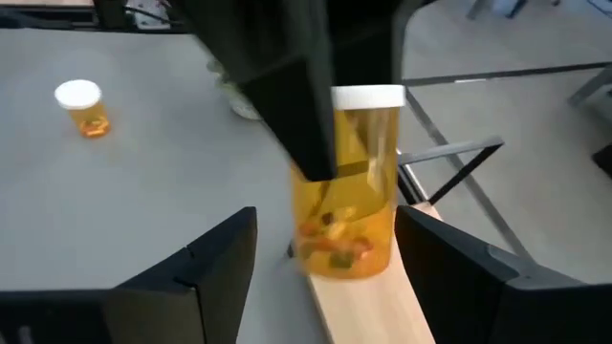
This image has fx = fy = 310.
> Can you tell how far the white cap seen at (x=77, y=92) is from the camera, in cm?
37.8
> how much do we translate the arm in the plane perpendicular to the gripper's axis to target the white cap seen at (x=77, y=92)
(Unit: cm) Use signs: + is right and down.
[-29.0, -1.2]
